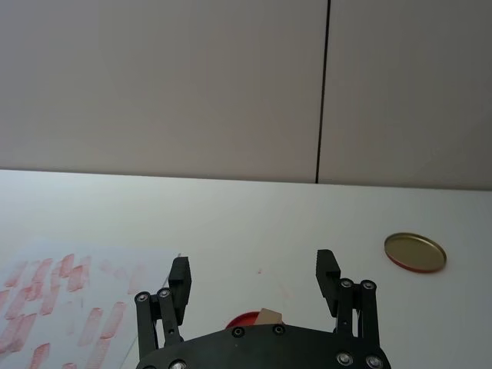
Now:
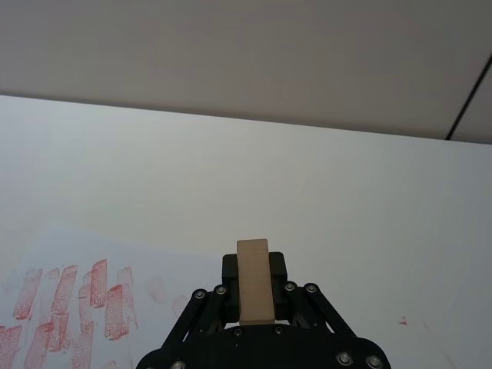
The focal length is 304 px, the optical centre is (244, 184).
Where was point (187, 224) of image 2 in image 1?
[132, 232]
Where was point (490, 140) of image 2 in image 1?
[337, 180]
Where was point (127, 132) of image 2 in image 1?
[99, 186]
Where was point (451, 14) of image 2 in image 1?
[286, 108]
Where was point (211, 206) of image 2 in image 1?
[150, 222]
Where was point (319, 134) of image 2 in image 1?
[229, 182]
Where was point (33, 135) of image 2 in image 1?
[30, 190]
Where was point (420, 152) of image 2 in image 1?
[291, 188]
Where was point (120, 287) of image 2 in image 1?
[81, 266]
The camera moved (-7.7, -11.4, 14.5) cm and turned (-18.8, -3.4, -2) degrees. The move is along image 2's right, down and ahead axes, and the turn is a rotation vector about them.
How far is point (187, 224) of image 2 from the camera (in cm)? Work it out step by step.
Match in image 1: (132, 232)
Lens distortion: small
Corrected for the turn = (132, 232) rotated by (18.8, 3.4, 2) degrees = (152, 128)
Shift in y = 128 - 224 = -96 px
Pixels from centre = 128 - 184 = -56 px
Depth = (focal length × move down - pixels from centre × move ahead) / shift = (304 × (-11.4) - (-56) × 14.5) / (-96) = (-3465.6 - (-812)) / (-96) = -2653.6 / (-96) = 27.6 cm
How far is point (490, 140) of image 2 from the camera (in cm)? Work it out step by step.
Match in image 1: (337, 180)
Lens distortion: small
Corrected for the turn = (337, 180) rotated by (18.8, 3.4, 2) degrees = (365, 79)
Shift in x = 365 - 490 = -125 px
Pixels from centre = 365 - 244 = 121 px
Depth = (focal length × move right - pixels from centre × move ahead) / shift = (304 × (-7.7) - 121 × 14.5) / (-125) = (-2340.8 - 1754.5) / (-125) = -4095.3 / (-125) = 32.8 cm
